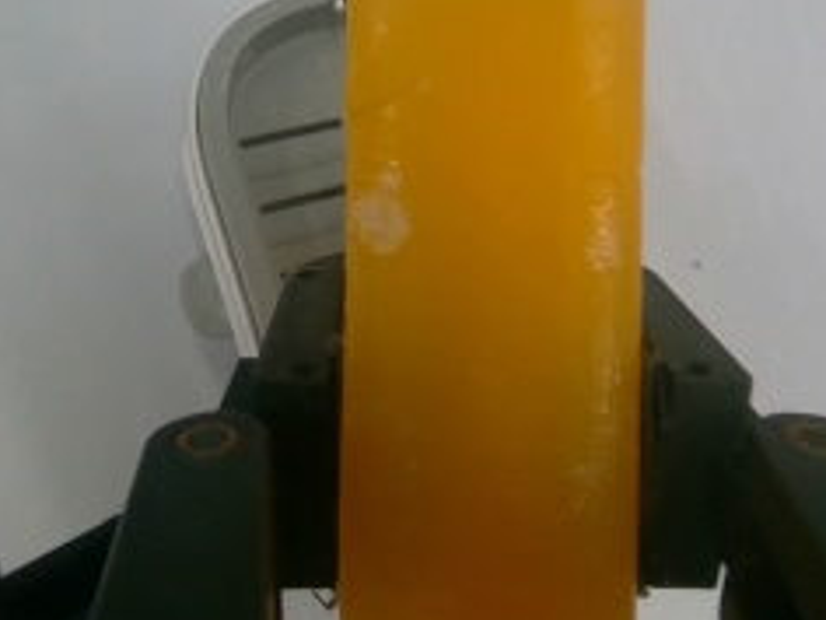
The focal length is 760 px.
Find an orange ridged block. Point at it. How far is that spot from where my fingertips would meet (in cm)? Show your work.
Where the fingertips would meet: at (461, 317), depth: about 11.2 cm
Orange ridged block: at (491, 15), depth: about 7.2 cm
Ahead = object depth - fingertip depth = 7.2 - 11.2 = -4.0 cm
Right of the fingertips: about 0.0 cm
Down from the fingertips: about -3.1 cm
Total distance = sqrt(ahead^2 + right^2 + down^2) = sqrt((-4.0)^2 + 0.0^2 + (-3.1)^2) = 5.1 cm
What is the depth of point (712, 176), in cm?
22.4
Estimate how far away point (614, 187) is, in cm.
7.3
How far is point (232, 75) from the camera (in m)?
0.169
